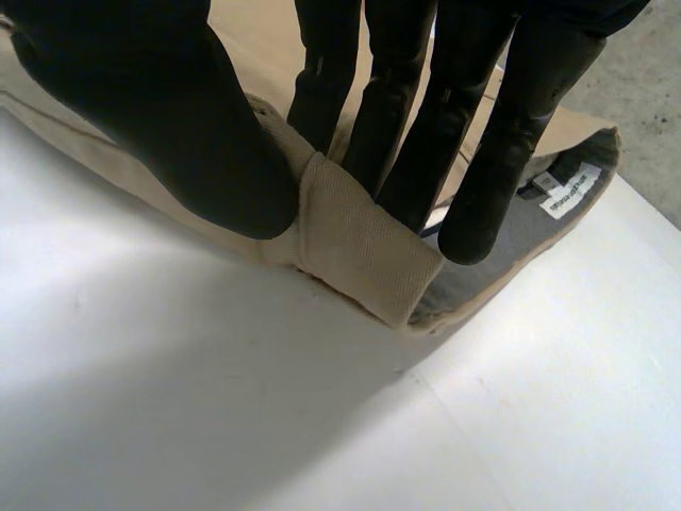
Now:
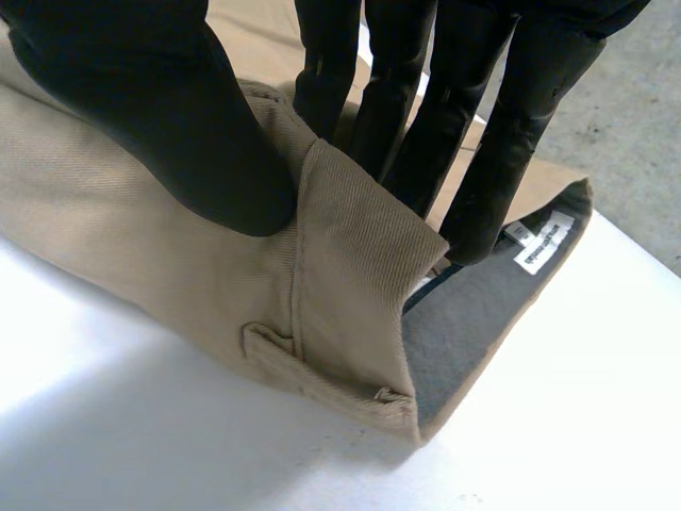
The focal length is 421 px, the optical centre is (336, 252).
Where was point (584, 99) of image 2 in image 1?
[655, 86]
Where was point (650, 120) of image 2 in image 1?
out of view
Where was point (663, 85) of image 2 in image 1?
out of view
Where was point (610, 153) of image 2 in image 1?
[676, 146]
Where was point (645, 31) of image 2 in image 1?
out of view
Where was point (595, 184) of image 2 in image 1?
[655, 179]
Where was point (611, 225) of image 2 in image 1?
[668, 223]
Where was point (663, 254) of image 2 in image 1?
out of view
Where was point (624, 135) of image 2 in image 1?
out of view
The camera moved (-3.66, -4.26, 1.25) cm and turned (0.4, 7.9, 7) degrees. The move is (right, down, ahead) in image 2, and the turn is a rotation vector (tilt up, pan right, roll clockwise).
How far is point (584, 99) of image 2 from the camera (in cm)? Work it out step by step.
In image 1: (655, 86)
Lens distortion: small
Corrected for the turn = (655, 86) rotated by (-0.4, -7.9, -7) degrees = (552, 72)
Parallax in x = 552 − 584 = -32 px
Pixels from centre = 552 − 336 = 216 px
Depth = (focal length × move right − pixels from centre × move ahead) ÷ parallax = (421 × (-3.66) − 216 × 1.25) ÷ (-32) = (-1540.86 − 270) ÷ (-32) = -1810.86 ÷ (-32) = 56.6 cm
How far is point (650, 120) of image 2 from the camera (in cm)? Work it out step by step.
In image 1: out of view, so can't triangulate
Depth ≈ 52.2 cm
